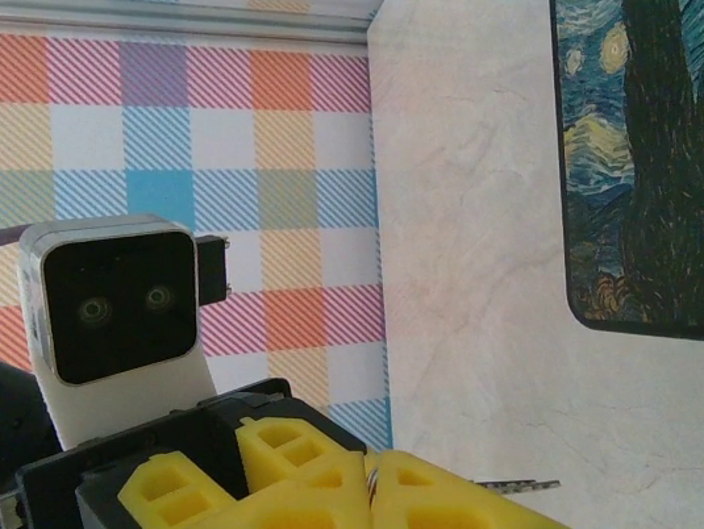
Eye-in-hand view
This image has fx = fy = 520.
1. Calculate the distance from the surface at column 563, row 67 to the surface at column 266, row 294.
~592mm
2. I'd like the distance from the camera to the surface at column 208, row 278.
~170mm
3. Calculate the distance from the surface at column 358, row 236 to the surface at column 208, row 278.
~619mm
